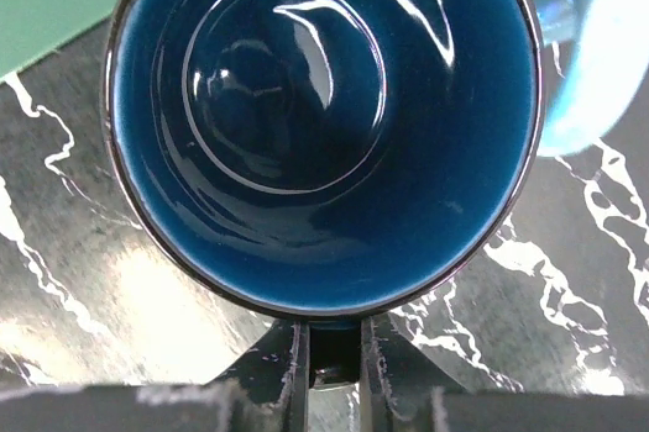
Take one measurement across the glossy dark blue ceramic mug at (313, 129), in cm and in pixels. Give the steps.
True span ≈ 9.3 cm
Edges: (109, 129), (539, 129)
Span in pixels = 539 - 109 = 430 px
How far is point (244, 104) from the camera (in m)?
0.160
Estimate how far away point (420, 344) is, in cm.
24.7
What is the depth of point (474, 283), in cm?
24.2
